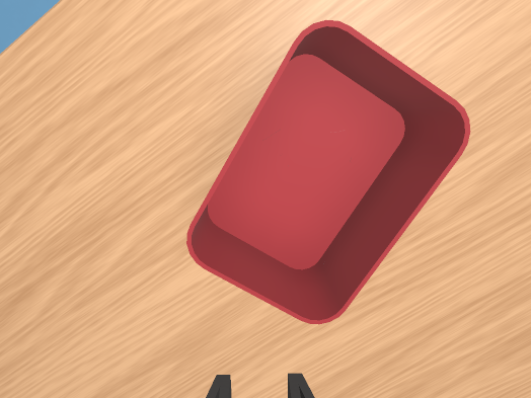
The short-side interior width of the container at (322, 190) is 10.7 cm.
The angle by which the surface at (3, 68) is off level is 0 deg.
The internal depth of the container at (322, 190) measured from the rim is 8.3 cm.
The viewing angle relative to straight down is 12 deg.
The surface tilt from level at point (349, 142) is 0 deg.
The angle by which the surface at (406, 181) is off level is 90 deg.
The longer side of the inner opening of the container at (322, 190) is 15.1 cm.
